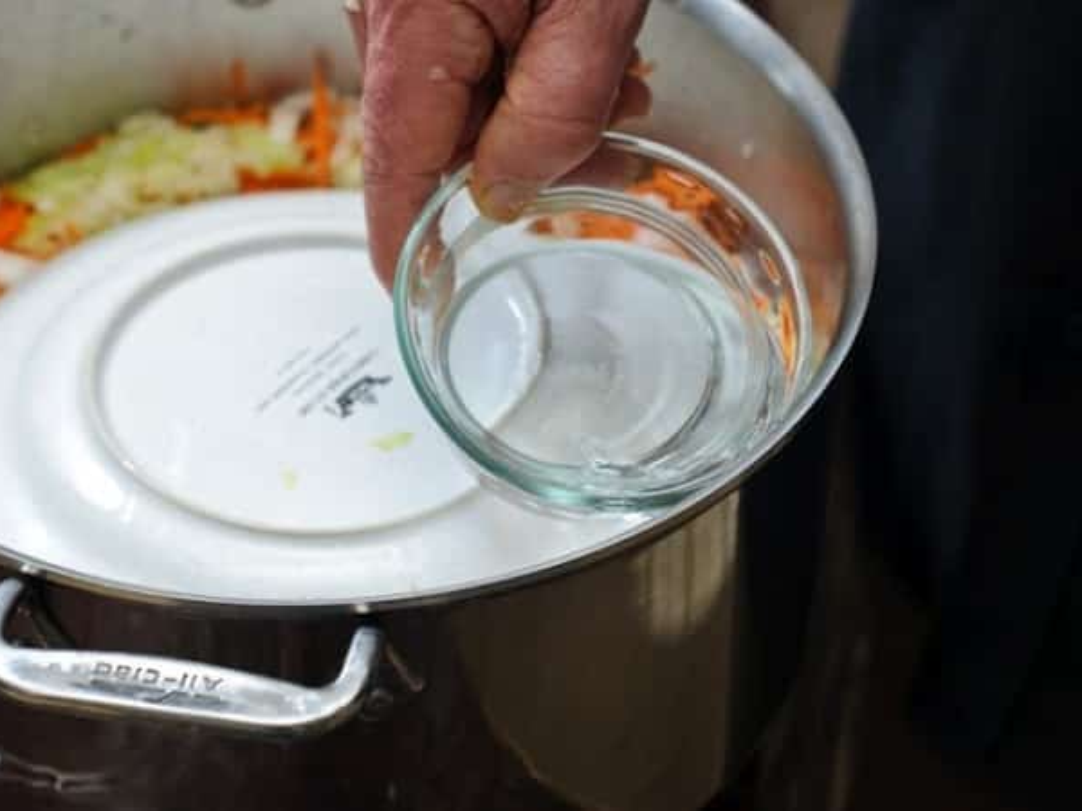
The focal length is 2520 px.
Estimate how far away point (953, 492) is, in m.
0.932
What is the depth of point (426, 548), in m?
0.740
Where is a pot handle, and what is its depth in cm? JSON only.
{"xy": [165, 683], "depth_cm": 62.2}
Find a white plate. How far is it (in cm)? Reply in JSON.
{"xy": [224, 420], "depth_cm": 77.2}
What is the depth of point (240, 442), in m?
0.765
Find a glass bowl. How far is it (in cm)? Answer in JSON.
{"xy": [605, 332], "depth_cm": 78.7}
